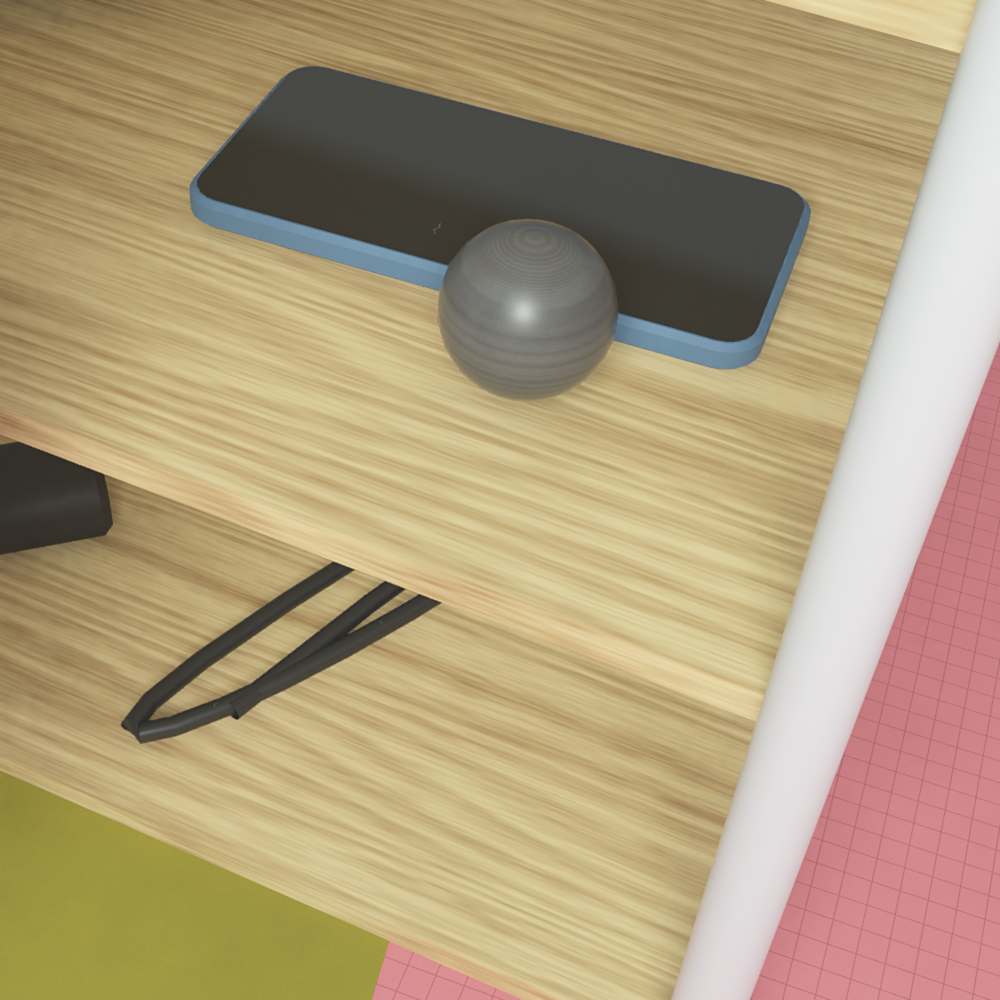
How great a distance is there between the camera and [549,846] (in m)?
0.456

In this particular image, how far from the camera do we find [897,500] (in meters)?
0.256

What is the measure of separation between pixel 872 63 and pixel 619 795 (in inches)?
8.97

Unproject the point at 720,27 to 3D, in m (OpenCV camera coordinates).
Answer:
(0.066, -0.142, 0.487)

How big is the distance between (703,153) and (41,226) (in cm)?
17.5

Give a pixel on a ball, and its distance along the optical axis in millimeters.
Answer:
(527, 310), 336 millimeters

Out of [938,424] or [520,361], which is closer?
[938,424]

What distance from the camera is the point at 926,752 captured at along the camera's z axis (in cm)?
49.9

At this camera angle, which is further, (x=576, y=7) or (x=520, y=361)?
(x=576, y=7)

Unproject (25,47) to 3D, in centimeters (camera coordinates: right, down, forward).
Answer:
(-13.3, -12.7, 45.3)

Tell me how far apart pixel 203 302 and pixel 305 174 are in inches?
1.88

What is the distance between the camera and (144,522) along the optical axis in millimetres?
530

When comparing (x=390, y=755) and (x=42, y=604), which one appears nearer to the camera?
(x=390, y=755)

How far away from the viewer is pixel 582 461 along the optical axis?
353mm

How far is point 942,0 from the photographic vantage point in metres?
0.209

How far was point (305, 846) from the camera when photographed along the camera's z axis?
450mm

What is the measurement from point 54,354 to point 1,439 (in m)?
0.200

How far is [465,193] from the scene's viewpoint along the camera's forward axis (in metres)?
0.405
